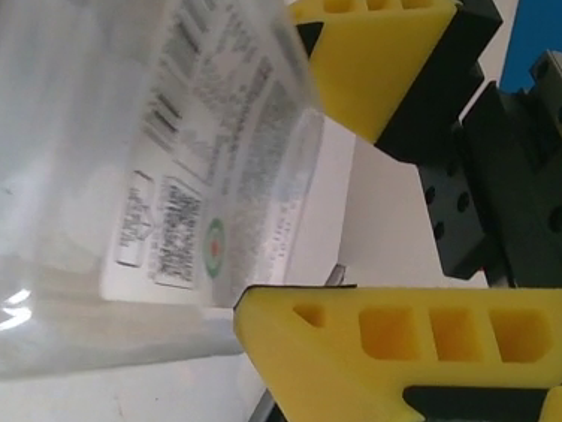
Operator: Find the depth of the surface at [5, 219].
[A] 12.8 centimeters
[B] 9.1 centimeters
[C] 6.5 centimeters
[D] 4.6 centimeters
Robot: A
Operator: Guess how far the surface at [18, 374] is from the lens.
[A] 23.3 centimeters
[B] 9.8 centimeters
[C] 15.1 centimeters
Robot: C
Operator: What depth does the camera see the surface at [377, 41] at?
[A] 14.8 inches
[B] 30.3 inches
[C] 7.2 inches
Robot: C
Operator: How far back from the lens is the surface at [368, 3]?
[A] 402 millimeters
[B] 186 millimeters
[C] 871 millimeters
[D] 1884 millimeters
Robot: B
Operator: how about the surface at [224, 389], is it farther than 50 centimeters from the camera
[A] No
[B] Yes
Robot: A
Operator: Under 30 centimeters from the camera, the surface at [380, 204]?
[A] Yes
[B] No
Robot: B
